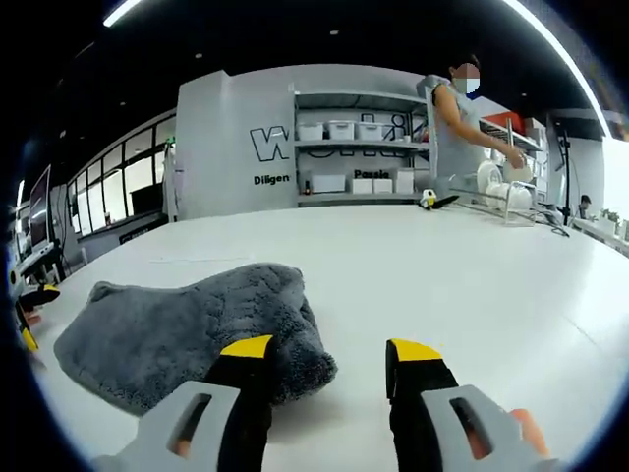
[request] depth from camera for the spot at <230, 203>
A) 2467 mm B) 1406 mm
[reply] A) 2467 mm
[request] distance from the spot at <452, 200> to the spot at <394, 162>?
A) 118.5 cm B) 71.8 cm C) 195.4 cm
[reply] C) 195.4 cm
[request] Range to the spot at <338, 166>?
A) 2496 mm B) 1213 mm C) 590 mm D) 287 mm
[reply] A) 2496 mm
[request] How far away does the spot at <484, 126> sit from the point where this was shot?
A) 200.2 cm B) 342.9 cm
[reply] A) 200.2 cm
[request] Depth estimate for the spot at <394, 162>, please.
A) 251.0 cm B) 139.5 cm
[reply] A) 251.0 cm
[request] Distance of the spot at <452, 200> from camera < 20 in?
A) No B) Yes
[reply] A) No
